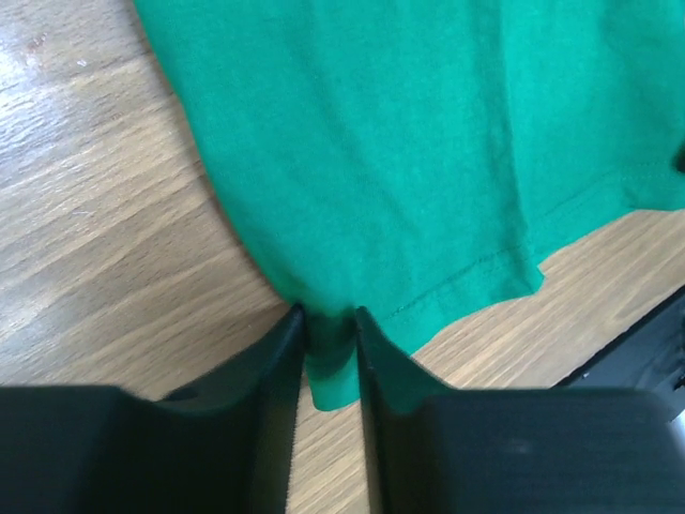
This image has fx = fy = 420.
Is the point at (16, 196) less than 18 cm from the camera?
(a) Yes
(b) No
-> a
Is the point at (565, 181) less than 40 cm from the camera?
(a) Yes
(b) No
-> a
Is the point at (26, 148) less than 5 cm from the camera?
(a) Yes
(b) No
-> b
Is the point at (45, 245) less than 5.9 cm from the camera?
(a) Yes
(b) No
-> b
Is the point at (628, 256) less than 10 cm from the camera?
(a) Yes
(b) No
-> b
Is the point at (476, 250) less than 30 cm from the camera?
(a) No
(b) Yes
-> b
